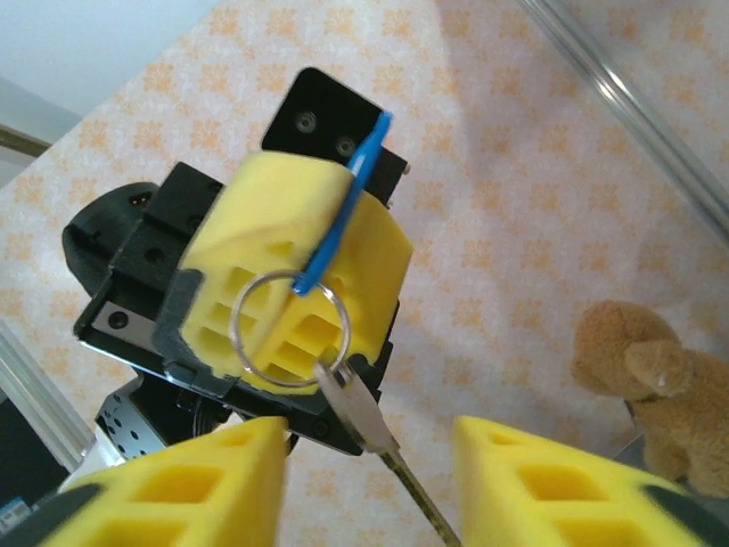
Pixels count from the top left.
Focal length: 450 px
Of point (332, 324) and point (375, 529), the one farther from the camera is point (375, 529).
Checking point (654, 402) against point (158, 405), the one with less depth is point (158, 405).
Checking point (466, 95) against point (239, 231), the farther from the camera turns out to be point (466, 95).
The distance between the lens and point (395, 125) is twenty-eight inches.
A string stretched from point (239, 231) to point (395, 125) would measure twenty-six inches.
